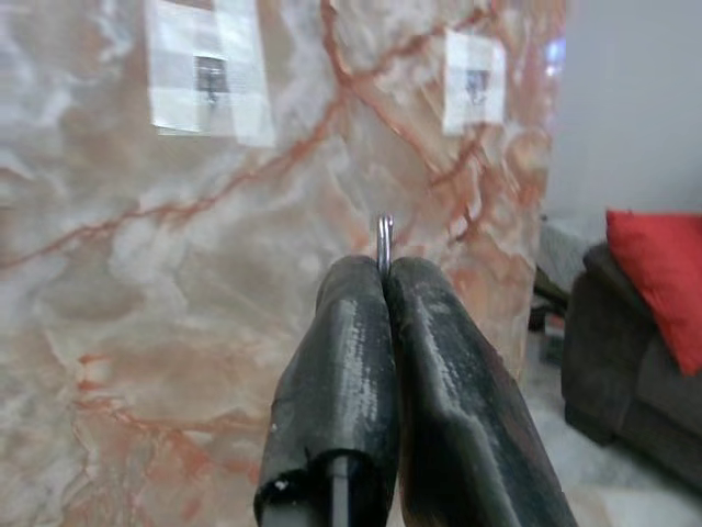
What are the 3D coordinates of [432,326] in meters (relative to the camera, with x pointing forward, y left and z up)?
(0.067, -0.012, -0.010)

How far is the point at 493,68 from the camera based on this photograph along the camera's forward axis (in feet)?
1.590

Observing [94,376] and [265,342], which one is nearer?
[94,376]

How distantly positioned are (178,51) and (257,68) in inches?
2.31

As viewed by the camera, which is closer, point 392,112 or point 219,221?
point 219,221

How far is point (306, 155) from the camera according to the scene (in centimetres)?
38.5

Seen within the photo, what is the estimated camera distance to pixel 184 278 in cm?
35.4

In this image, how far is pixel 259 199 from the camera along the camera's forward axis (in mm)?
371

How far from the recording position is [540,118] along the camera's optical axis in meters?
0.551

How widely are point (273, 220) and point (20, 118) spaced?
0.184 m

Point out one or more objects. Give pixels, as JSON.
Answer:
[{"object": "dark sofa", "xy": [636, 363]}, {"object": "thin metal key ring", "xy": [384, 235]}]

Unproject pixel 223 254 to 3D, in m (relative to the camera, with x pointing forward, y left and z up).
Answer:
(0.366, 0.104, 0.003)

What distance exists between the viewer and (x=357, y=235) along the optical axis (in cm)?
44.0

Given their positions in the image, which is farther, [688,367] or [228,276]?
[688,367]

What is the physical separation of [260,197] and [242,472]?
27.5 cm

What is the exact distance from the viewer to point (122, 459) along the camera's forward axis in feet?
1.206

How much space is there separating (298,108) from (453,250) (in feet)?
0.848

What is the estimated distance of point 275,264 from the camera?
39.7 cm
